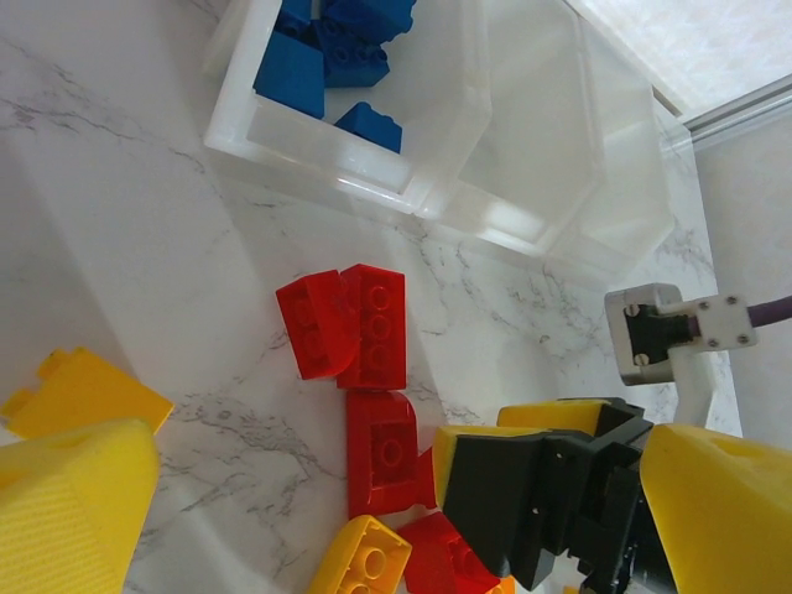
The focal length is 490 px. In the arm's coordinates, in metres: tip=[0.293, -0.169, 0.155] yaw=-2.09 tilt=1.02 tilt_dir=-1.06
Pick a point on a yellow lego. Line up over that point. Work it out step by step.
Yellow lego: pixel (83, 390)
Going straight down, the gripper lands at: (177, 442)
Error right in the image ≈ -0.041 m
Error up in the image ≈ 0.016 m
Image right, in the arm's axes = (cos(yaw), sin(yaw)) = (cos(-2.09), sin(-2.09)) = (-0.496, -0.868)
Image up, in the arm's axes = (-sin(yaw), cos(yaw)) = (0.868, -0.496)
Move = error right × image right + error up × image up = -0.041 × (-0.496, -0.868) + 0.016 × (0.868, -0.496) = (0.034, 0.028) m
New position = tip + move = (0.293, -0.169) + (0.034, 0.028) = (0.327, -0.141) m
Distance to move = √(0.034² + 0.028²) = 0.044 m
Lined up to begin with (within 0.02 m)? 0.044 ≥ 0.02, so no
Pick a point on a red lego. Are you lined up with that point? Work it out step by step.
Red lego: pixel (378, 368)
Going straight down, the gripper lands at: (177, 442)
Error right in the image ≈ 0.087 m
Error up in the image ≈ 0.038 m
Image right, in the arm's axes = (cos(yaw), sin(yaw)) = (cos(-2.09), sin(-2.09)) = (-0.496, -0.868)
Image up, in the arm's axes = (-sin(yaw), cos(yaw)) = (0.868, -0.496)
Move = error right × image right + error up × image up = 0.087 × (-0.496, -0.868) + 0.038 × (0.868, -0.496) = (-0.010, -0.094) m
New position = tip + move = (0.293, -0.169) + (-0.010, -0.094) = (0.283, -0.263) m
Distance to move = √((-0.010)² + (-0.094)²) = 0.095 m
Lined up (within 0.02 m)? 0.095 ≥ 0.02, so no
